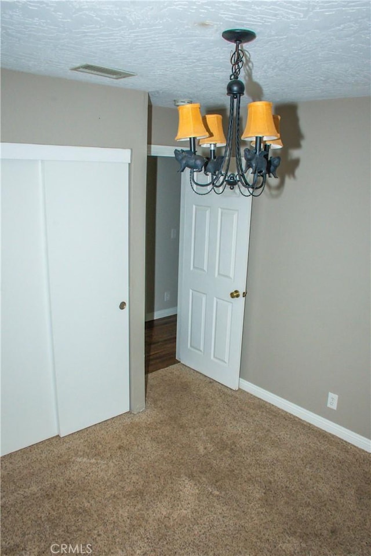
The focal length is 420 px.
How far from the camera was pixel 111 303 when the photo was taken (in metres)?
3.13

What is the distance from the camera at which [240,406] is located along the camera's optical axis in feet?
11.7

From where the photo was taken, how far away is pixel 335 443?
3098 millimetres

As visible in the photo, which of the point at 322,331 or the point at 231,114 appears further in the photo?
the point at 322,331

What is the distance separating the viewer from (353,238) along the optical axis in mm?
2900

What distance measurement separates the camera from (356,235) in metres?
2.88

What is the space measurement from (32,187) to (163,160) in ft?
8.71

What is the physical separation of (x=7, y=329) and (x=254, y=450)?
1897mm

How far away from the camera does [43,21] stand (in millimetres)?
1534

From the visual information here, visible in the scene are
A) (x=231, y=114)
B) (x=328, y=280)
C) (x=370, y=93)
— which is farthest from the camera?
(x=328, y=280)

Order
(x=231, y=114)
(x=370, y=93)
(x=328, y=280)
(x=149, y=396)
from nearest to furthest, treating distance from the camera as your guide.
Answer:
1. (x=231, y=114)
2. (x=370, y=93)
3. (x=328, y=280)
4. (x=149, y=396)

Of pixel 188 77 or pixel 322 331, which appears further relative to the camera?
pixel 322 331

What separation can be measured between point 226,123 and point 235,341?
6.27ft

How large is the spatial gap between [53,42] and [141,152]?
48.9 inches

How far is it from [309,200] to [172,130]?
1.31m

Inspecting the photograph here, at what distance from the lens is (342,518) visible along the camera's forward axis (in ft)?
7.99

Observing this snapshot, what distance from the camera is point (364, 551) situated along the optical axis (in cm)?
223

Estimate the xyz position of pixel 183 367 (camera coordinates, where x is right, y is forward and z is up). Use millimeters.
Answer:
(-20, 4234, -902)

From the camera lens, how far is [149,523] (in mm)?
2359

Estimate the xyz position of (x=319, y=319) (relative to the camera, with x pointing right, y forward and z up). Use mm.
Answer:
(1013, 3174, -313)

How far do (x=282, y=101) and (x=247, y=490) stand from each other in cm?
265

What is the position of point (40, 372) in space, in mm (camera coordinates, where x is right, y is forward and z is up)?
(-1020, 2965, -668)

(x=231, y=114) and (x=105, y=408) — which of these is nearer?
(x=231, y=114)
